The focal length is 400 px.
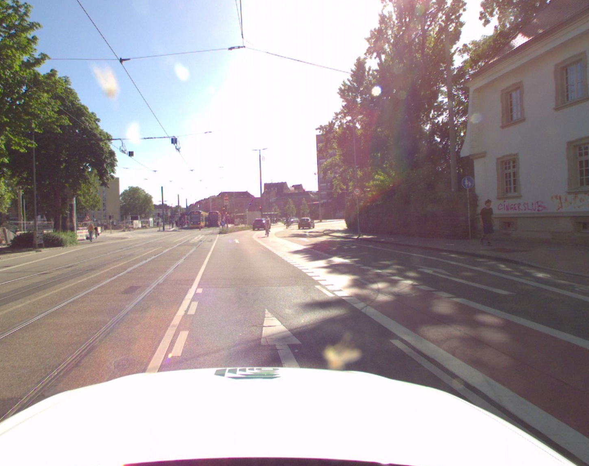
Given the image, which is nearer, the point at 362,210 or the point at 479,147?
the point at 479,147

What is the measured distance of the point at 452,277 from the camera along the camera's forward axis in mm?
10373

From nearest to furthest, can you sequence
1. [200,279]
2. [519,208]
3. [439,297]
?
1. [439,297]
2. [200,279]
3. [519,208]

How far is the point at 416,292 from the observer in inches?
327

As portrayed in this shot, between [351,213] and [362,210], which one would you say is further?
[351,213]

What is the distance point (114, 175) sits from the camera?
106 feet

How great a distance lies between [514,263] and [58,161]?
95.2 feet

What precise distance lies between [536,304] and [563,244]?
1143cm

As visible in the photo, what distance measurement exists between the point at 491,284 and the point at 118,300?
25.8 feet

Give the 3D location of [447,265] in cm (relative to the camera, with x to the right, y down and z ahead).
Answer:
(448, 95, 1276)

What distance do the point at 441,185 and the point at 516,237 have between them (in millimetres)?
7665

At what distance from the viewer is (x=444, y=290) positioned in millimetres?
8563

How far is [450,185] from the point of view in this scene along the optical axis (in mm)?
26173

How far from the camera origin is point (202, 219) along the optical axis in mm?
72433

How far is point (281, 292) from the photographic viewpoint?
8395mm

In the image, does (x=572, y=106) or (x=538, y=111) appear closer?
(x=572, y=106)

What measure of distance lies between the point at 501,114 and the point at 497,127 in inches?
23.2

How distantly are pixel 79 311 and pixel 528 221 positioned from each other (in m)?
18.3

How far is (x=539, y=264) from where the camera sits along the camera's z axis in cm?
1263

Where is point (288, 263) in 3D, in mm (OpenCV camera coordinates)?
(-304, 1020, 13790)

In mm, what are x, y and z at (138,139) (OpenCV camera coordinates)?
(-8785, -5141, 20906)

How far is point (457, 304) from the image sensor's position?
7237 mm

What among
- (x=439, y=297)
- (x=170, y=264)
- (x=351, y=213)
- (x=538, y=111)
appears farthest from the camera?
(x=351, y=213)
